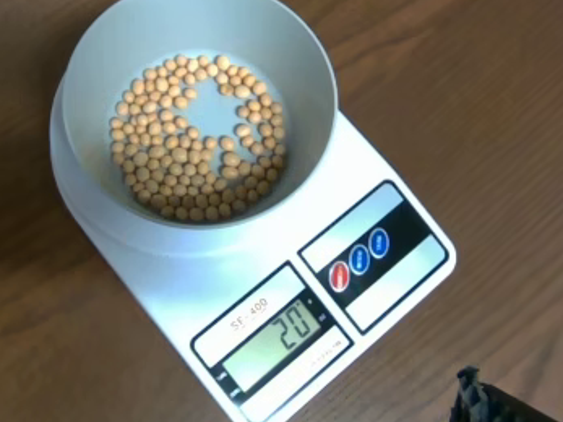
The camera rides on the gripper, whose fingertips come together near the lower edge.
1. Must the jaws be moved left so they line up with the scale located at 271,292?
(A) No (B) Yes
(A)
2. Must the jaws be moved left so they line up with the display located at 286,333?
(A) No (B) Yes
(A)
3. How far should you strafe to line up with the bowl located at 195,17?
left by 0.6 centimetres
